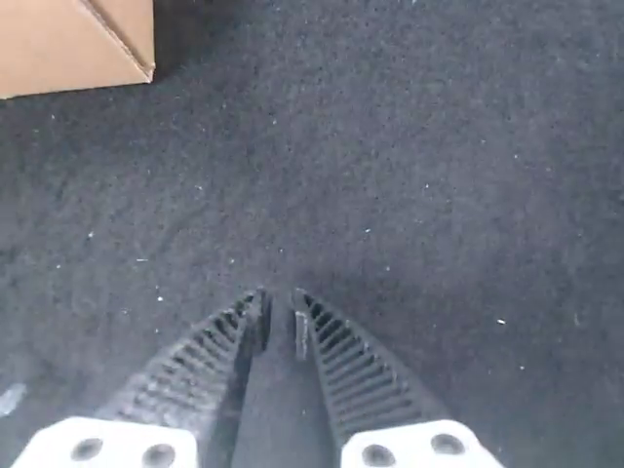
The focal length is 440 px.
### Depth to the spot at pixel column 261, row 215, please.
14.9 cm.

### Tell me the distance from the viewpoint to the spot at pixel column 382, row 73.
15.1 cm.

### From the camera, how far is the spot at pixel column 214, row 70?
15.5 cm.

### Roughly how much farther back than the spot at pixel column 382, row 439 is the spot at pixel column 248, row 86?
7.8 cm.

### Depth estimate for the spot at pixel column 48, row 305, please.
14.3 cm.

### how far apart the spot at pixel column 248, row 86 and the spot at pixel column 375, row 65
4.4 cm.

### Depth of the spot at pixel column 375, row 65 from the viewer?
15.1 cm.

